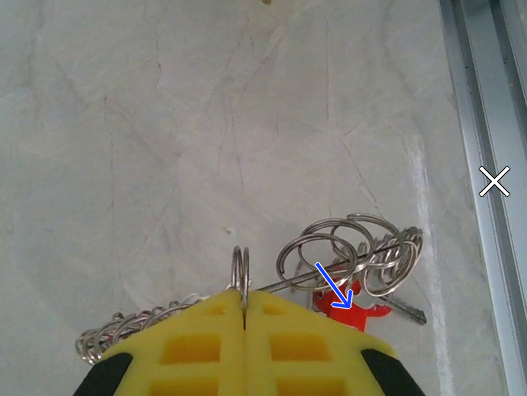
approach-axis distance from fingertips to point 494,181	150mm
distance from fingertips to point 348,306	148mm
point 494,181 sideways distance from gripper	Right 171mm
